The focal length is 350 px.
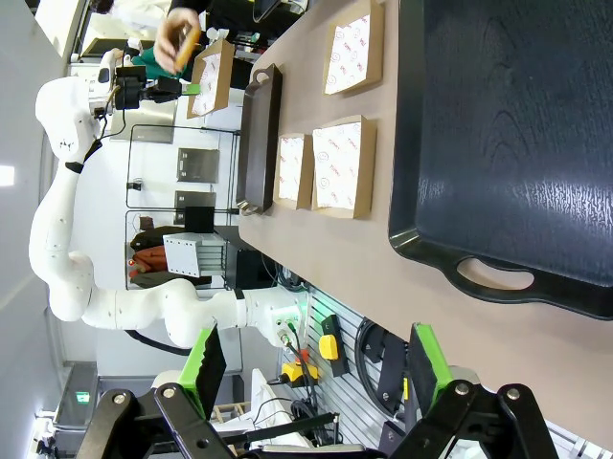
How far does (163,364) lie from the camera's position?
4106 millimetres

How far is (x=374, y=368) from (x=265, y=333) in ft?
1.317

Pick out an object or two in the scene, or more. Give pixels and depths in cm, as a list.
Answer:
- black tray [508,143]: 27.4 cm

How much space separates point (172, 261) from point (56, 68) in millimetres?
3111

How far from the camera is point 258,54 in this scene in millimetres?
2867

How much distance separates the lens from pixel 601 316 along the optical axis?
0.174 meters

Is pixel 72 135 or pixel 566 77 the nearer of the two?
pixel 566 77

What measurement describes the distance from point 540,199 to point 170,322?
0.881m

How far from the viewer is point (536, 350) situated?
0.814ft

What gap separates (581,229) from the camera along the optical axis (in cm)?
21.2

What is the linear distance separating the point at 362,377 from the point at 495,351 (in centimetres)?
47.7

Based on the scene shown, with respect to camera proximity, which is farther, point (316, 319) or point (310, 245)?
point (316, 319)

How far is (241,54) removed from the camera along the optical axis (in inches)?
110.26

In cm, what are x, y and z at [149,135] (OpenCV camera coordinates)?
(-187.1, -121.5, 371.4)

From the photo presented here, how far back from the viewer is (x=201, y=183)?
4.064m

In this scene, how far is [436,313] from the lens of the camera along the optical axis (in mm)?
366

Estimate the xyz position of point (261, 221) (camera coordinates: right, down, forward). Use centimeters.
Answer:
(-12.5, -4.3, 92.4)

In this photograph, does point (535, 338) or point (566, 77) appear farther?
point (535, 338)
